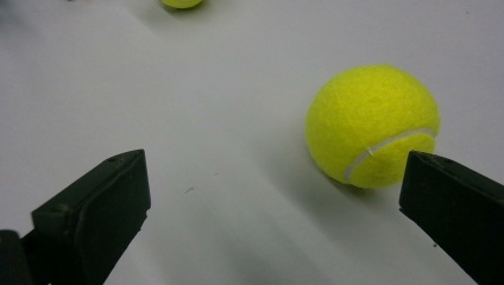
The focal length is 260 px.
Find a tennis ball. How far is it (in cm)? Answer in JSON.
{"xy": [373, 115], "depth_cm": 11.2}
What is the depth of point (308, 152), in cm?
17.2
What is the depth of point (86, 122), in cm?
18.5
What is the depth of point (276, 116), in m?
0.188
